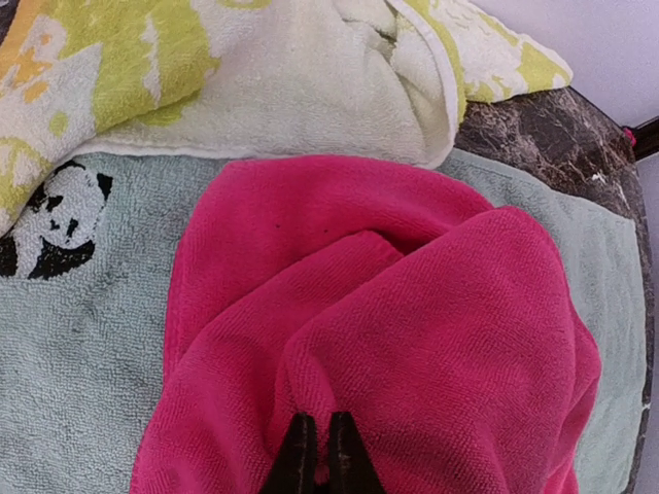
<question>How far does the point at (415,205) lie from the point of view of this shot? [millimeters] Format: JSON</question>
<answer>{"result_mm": 129}</answer>
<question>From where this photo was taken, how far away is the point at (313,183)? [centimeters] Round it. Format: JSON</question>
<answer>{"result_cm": 13}</answer>
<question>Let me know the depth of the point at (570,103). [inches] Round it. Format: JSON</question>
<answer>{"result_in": 10}</answer>
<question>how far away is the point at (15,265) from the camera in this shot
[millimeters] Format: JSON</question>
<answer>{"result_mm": 103}</answer>
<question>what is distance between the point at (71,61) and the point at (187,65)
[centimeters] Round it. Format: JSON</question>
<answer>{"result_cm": 5}</answer>
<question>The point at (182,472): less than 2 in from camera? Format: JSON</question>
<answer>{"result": false}</answer>
